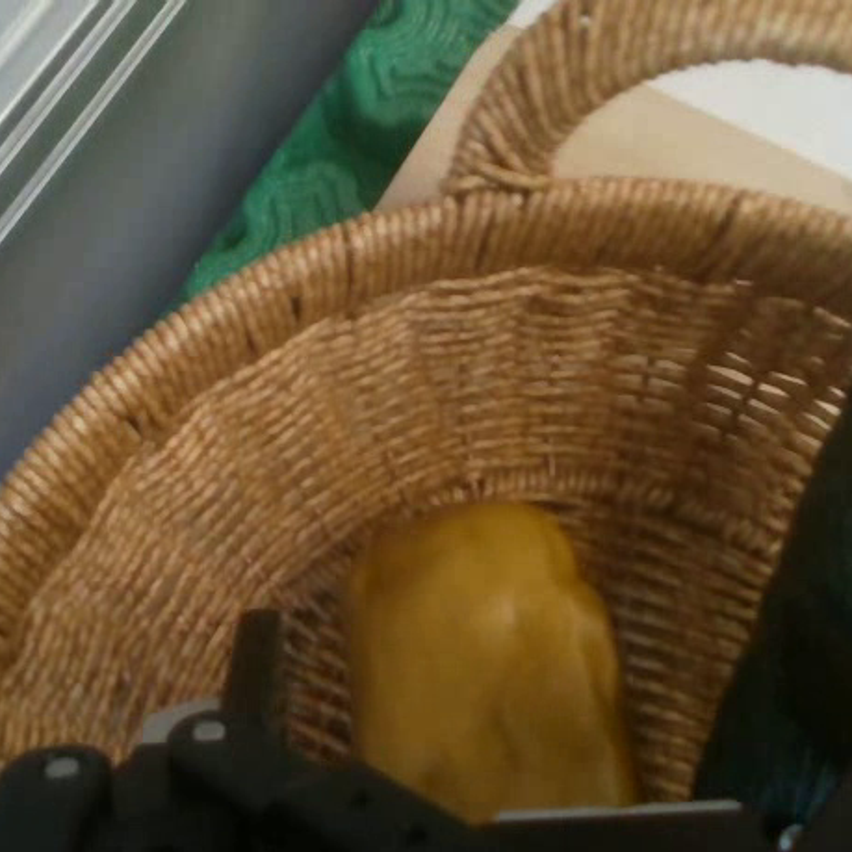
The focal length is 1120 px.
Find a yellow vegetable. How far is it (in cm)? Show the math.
Location: (483, 659)
Edge pixels: (350, 678), (614, 647)
Size in the image = sqrt((614 - 350)^2 + (678 - 647)^2) = 266 px
Actual size ≈ 5.3 cm
Distance = focal length * actual size / size in the image = 1120 * 5.3 / 266 = 22.3 cm
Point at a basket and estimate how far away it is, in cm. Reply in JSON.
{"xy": [620, 353], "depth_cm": 25.7}
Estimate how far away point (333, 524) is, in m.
0.269
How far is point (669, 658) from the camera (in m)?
0.266
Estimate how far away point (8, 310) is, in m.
0.538
